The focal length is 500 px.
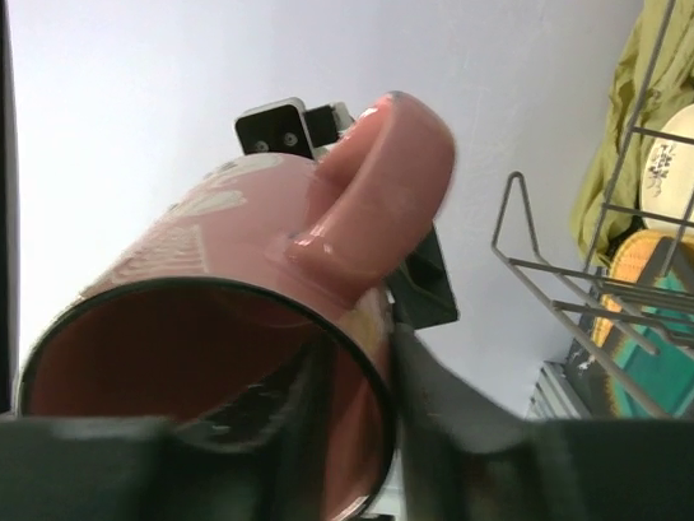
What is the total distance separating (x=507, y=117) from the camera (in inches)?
28.93

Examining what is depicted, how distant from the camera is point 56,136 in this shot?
2.573 feet

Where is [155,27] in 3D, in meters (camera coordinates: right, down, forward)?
(-0.275, -0.335, 0.725)

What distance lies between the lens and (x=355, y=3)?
27.54 inches

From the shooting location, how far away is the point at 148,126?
77.1 cm

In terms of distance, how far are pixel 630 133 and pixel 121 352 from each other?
380 mm

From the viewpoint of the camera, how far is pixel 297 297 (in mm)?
104

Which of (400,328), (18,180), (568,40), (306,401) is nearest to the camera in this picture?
(306,401)

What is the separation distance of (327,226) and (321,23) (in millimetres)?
686

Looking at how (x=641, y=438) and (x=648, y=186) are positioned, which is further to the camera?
(x=648, y=186)

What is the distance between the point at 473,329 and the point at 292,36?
1.779 feet

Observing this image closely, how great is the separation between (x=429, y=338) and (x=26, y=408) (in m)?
0.777

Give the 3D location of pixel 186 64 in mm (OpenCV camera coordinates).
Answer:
(-235, -288, 739)

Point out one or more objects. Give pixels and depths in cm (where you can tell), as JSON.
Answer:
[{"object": "orange woven-look plate", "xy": [651, 260], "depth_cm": 53.7}, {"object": "handle", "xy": [380, 172], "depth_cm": 11.0}, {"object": "teal plate", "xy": [666, 357]}, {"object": "rack wires", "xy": [564, 279]}]

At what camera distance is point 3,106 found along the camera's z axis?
214.3 centimetres

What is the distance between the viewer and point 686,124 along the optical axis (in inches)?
20.95

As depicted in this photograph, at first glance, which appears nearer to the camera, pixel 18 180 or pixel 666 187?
pixel 666 187

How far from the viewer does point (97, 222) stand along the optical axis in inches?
32.43
